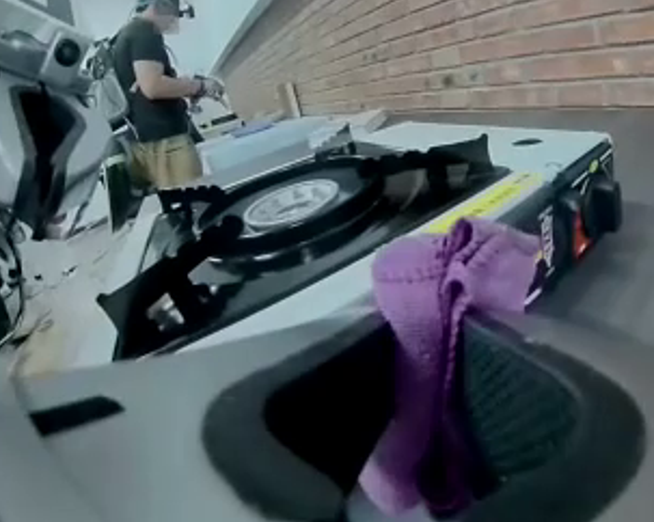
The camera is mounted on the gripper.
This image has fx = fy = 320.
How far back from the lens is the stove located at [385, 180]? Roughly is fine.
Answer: The depth is 203 mm.
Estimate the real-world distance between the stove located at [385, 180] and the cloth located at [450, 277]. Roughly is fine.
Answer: It's about 117 mm.
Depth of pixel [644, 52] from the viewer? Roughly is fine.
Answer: Pixel [644, 52] sits about 293 mm away.
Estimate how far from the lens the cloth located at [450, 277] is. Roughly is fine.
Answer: It's roughly 101 mm from the lens.
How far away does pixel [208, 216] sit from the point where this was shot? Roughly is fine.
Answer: It's roughly 248 mm from the lens.
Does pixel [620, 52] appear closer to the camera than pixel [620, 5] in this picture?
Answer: No
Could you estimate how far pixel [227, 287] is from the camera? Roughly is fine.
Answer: Roughly 159 mm.
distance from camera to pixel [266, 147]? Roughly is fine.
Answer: It's roughly 1448 mm from the lens.
